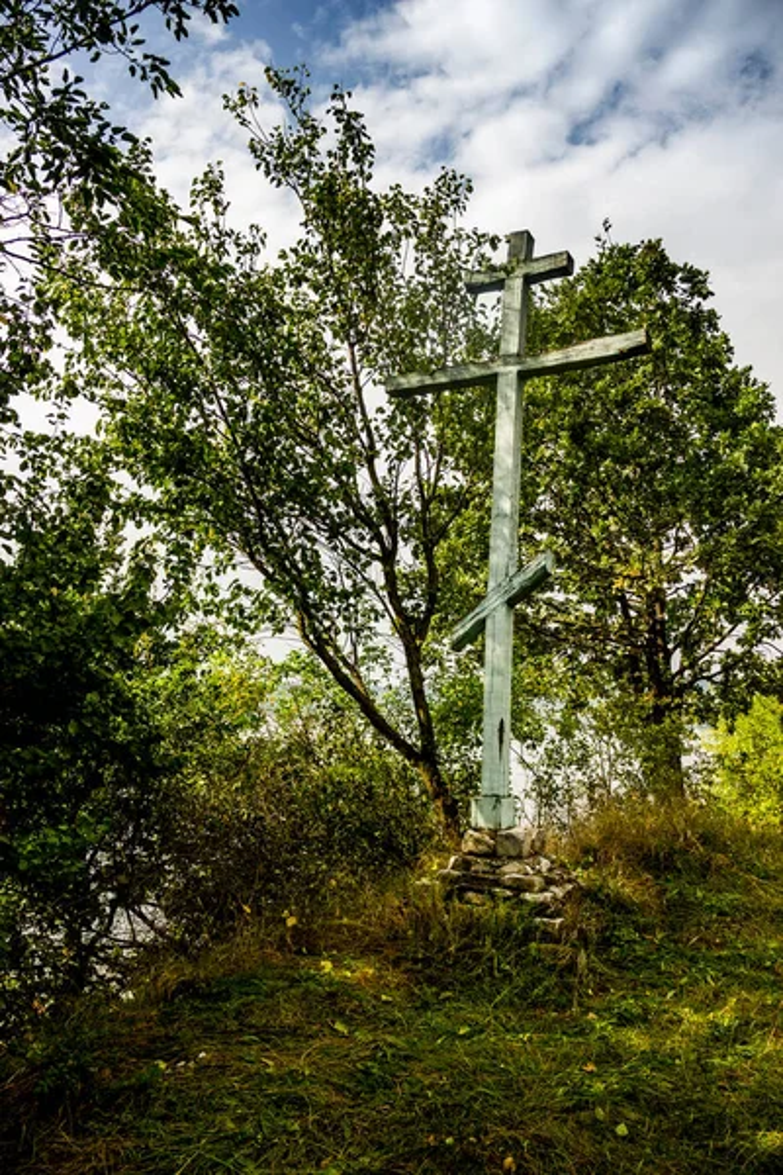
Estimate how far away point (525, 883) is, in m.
5.250
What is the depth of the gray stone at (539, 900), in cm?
515.6
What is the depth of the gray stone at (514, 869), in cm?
534.0
